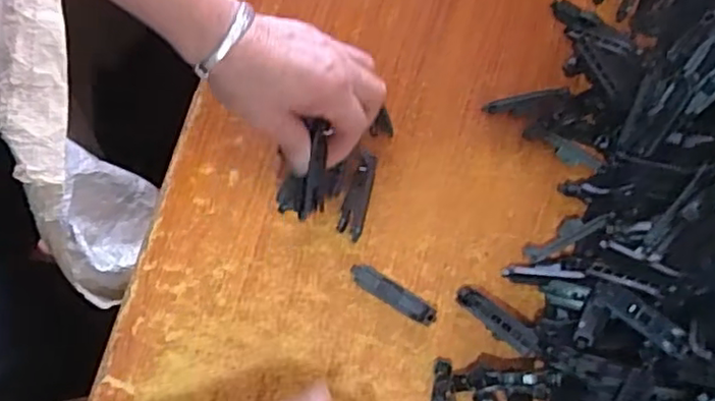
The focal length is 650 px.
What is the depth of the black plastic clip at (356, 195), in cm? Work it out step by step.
Endpoints: (371, 153), (351, 239)
Physical size ≈ 7.3 cm
Size in pixels = sqrt((371 - 351)^2 + (239 - 153)^2) = 88 px
Distance from the camera = focal length * physical size / size in pixels = 650 * 7.3 / 88 = 53.9 cm
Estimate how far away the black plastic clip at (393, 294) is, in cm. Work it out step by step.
Endpoints: (351, 267), (434, 320)
Physical size ≈ 7.9 cm
Size in pixels = sqrt((434 - 351)^2 + (320 - 267)^2) = 98 px
Distance from the camera = focal length * physical size / size in pixels = 650 * 7.9 / 98 = 52.4 cm
